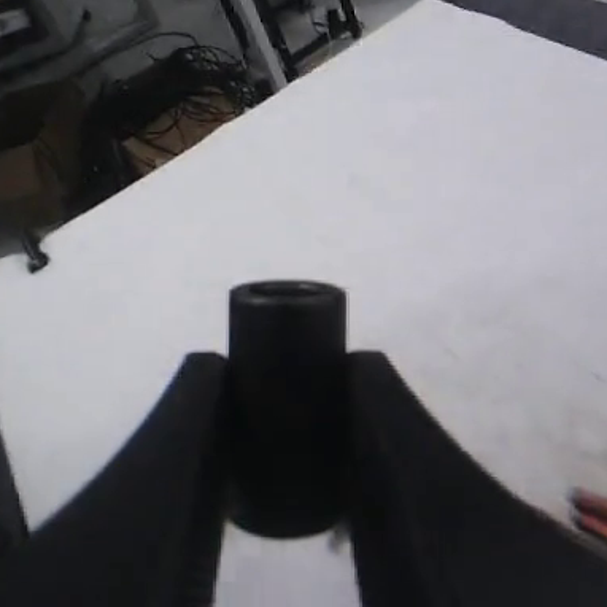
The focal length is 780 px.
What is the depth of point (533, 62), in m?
0.733
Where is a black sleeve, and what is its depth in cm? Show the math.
Location: (286, 371)
Edges: (286, 280), (286, 537)
Span in pixels = 537 − 280 = 257 px
True span ≈ 3.5 cm
Distance = focal length × true span ÷ span in pixels = 780 × 3.5 ÷ 257 = 10.6 cm
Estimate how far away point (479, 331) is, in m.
0.532
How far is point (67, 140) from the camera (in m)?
2.185
